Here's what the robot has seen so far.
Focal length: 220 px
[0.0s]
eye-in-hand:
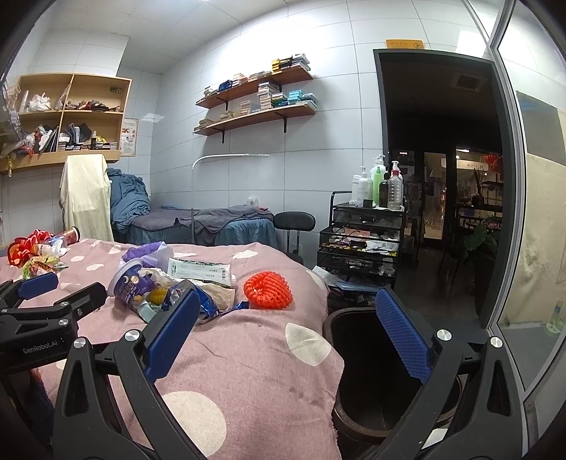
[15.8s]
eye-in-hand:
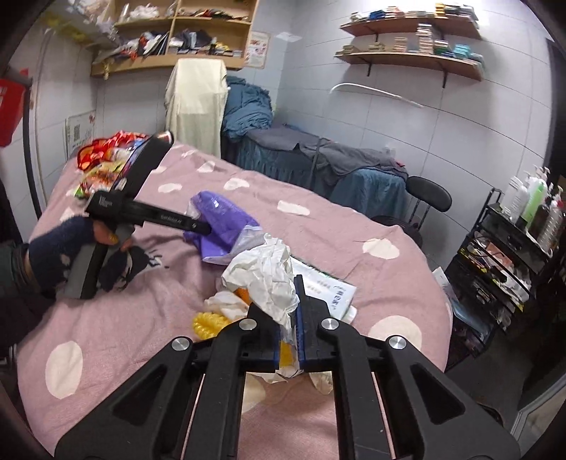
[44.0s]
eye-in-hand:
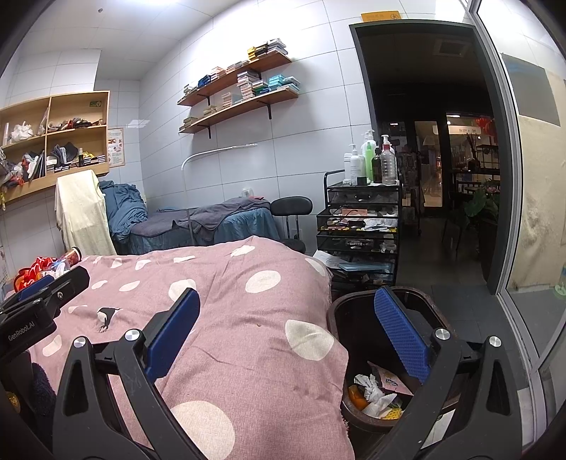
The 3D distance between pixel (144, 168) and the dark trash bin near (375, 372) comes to 3.4 metres.
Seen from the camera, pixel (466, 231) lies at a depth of 2.4 metres.
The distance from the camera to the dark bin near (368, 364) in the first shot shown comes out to 0.4 metres.
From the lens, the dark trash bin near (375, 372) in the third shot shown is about 0.4 metres away.
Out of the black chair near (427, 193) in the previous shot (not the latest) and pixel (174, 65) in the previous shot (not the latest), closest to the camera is the black chair near (427, 193) in the previous shot (not the latest).
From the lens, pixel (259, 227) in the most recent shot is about 1.4 metres away.
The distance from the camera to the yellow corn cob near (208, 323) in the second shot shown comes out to 0.2 metres.
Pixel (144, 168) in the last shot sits 2.6 metres from the camera.
